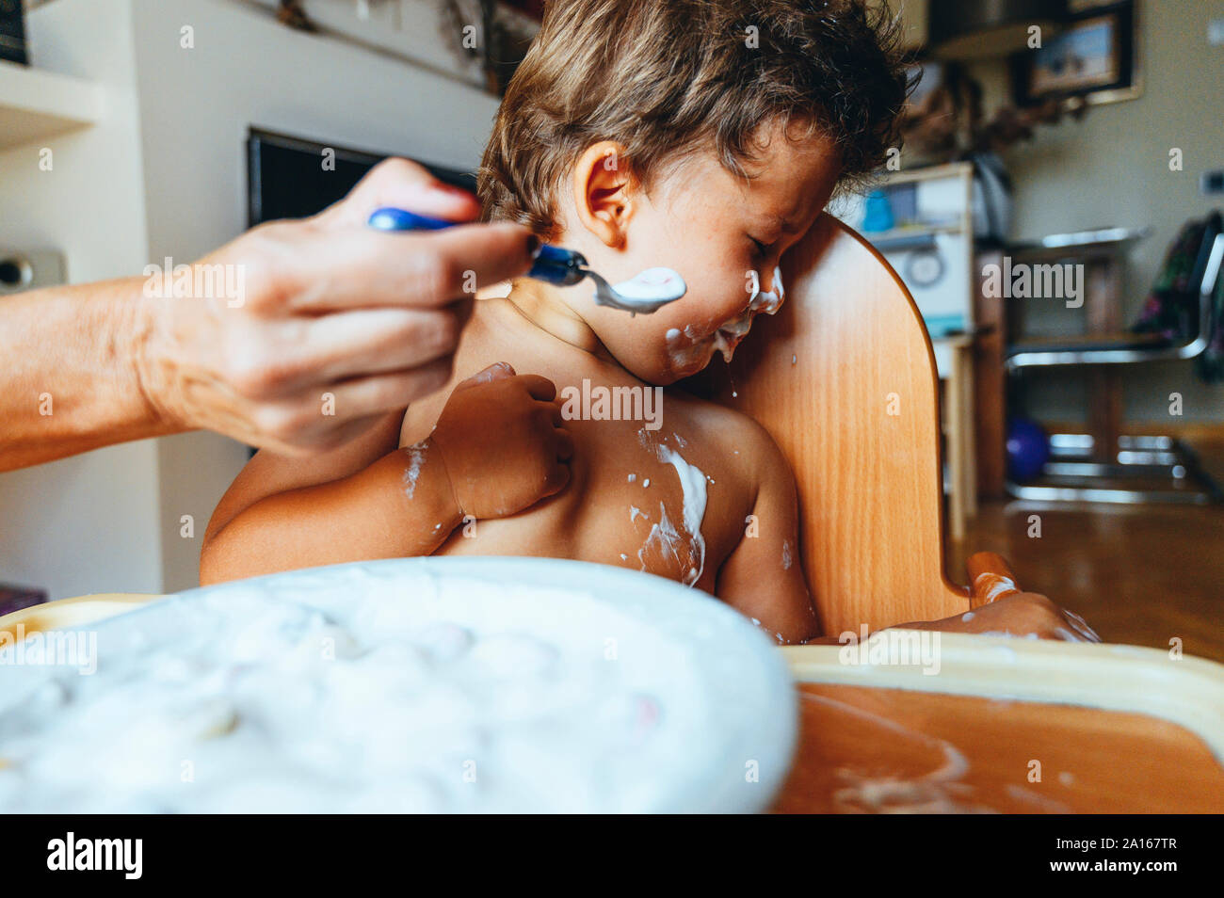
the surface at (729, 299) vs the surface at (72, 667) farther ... the surface at (729, 299)
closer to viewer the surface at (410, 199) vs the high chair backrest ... the surface at (410, 199)
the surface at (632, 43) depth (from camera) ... 489 mm
